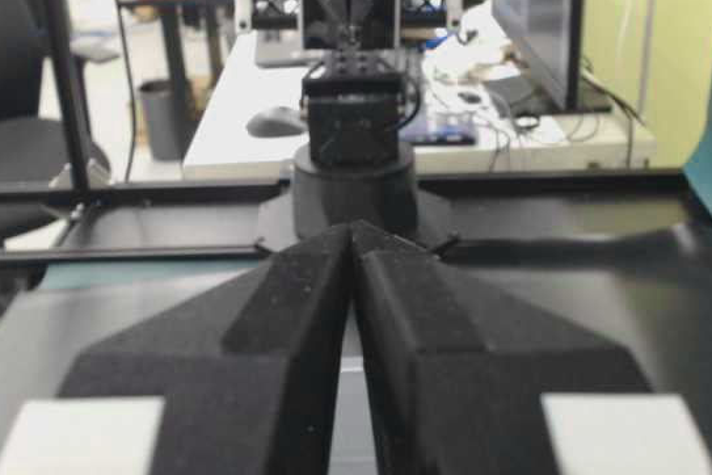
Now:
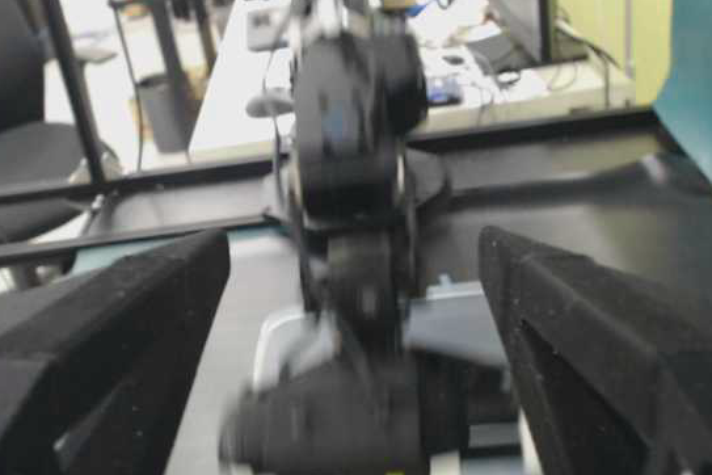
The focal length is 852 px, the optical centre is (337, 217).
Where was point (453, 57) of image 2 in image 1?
[469, 94]
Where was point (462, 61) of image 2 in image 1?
[479, 100]
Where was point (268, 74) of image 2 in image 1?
[274, 92]
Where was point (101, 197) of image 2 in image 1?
[82, 206]
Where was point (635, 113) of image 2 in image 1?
[663, 175]
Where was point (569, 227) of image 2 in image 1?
[588, 295]
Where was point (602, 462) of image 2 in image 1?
on the gripper
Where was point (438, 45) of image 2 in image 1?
[454, 80]
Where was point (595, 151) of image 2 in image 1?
[619, 212]
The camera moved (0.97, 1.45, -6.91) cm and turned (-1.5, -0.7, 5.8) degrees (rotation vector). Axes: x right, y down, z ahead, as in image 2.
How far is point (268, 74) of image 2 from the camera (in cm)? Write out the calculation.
Same point in image 1: (274, 92)
Lens distortion: small
With the camera's turn undone = (274, 92) rotated by (1.5, 0.7, -5.8) degrees = (271, 76)
Disparity in x = 271 - 268 = 3 px, too small to triangulate
Depth ≈ 135.3 cm
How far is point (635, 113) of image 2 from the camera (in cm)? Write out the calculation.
Same point in image 1: (663, 175)
Lens distortion: small
With the camera's turn undone = (663, 175) rotated by (1.5, 0.7, -5.8) degrees = (669, 119)
Disparity in x = 669 - 635 = 34 px
Pixels from centre = 669 - 337 = 332 px
Depth = (focal length * move right - pixels from centre * move ahead) / disparity = (852 * 0.97 - 332 * (-6.91)) / 34 = (826.44 - (-2294.12)) / 34 = 3120.56 / 34 = 91.8 cm
